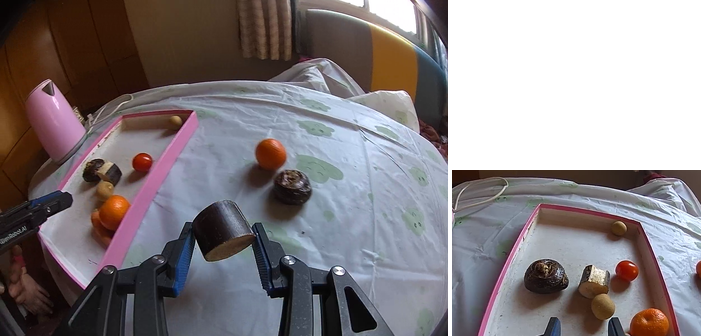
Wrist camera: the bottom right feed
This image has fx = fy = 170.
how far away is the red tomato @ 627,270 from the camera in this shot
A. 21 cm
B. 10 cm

A.

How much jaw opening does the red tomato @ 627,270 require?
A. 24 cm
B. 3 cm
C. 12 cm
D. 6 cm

B.

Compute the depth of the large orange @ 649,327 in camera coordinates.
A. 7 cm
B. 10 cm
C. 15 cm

C.

